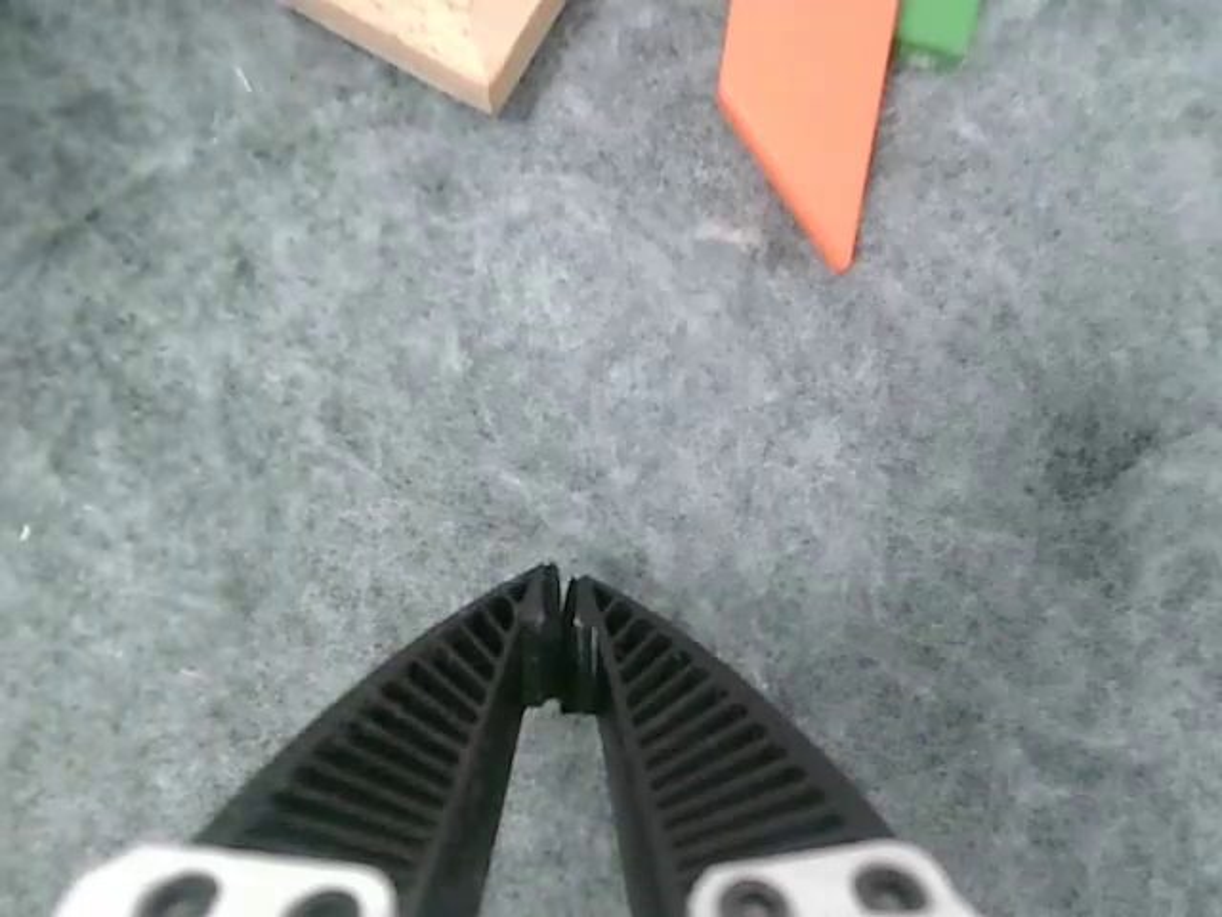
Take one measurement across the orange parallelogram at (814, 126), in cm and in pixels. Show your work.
Physical size ≈ 2.7 cm
Edges: (722, 111), (873, 137)
Size in the image = √((873 - 722)² + (137 - 111)²) = 153 px
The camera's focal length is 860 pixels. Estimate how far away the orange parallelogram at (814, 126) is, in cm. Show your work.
Distance = focal length × physical size / size in the image = 860 × 2.7 / 153 = 15.2 cm
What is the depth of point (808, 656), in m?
0.155
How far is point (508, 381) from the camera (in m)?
0.156
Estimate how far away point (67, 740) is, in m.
0.147
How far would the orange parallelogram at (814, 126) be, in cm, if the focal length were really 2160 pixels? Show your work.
Distance = focal length × physical size / size in the image = 2160 × 2.7 / 153 = 38.1 cm
